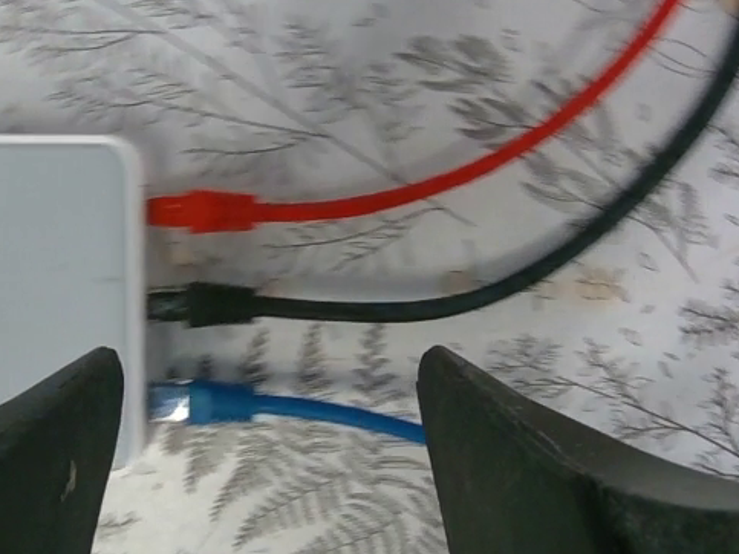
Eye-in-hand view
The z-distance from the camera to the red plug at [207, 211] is 196 millimeters.
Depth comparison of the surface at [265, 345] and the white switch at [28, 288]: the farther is the surface at [265, 345].
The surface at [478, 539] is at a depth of 112 millimeters.
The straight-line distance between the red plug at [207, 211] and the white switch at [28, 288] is 58 millimeters.
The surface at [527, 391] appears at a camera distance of 219 millimeters.
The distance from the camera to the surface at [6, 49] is 197 millimeters.
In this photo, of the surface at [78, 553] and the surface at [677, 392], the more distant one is the surface at [677, 392].
